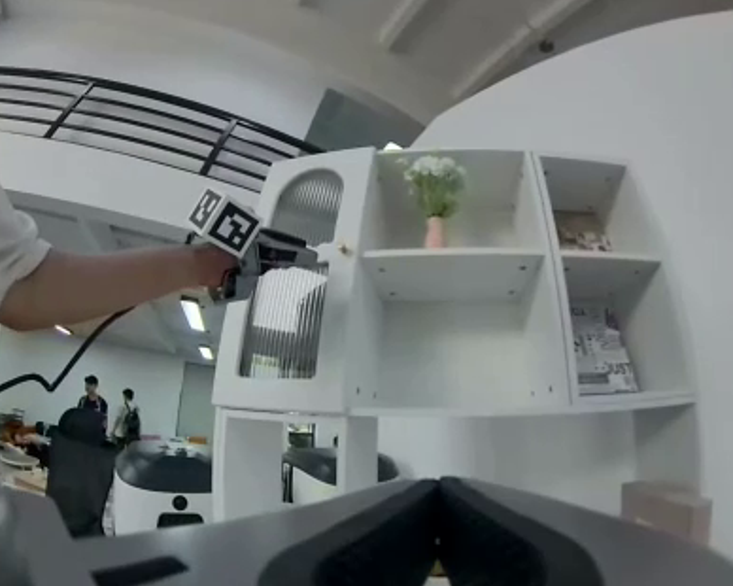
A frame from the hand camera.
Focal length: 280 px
Q1. the depth at the spot at (641, 365)?
A1. approximately 45.2 cm

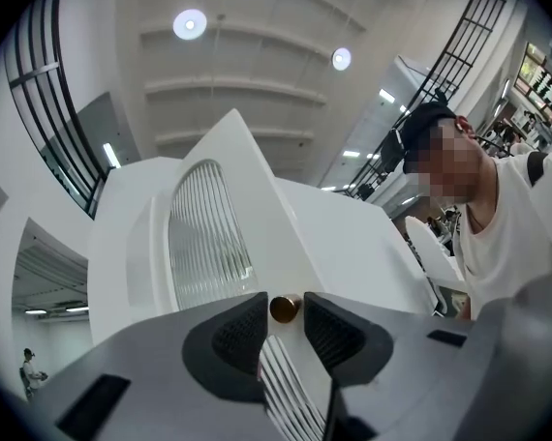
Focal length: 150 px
Q2. the depth at the spot at (261, 86)?
A2. approximately 322.2 cm

